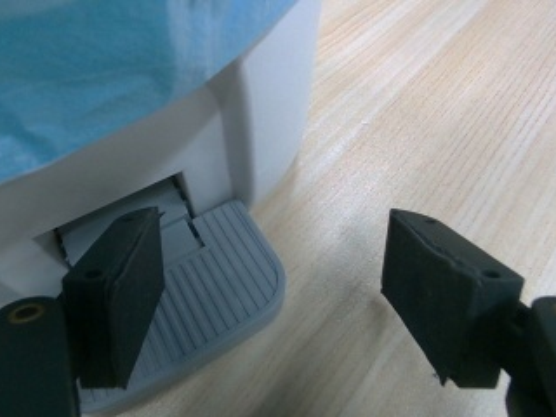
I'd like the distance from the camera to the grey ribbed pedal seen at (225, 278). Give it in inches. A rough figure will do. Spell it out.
four inches
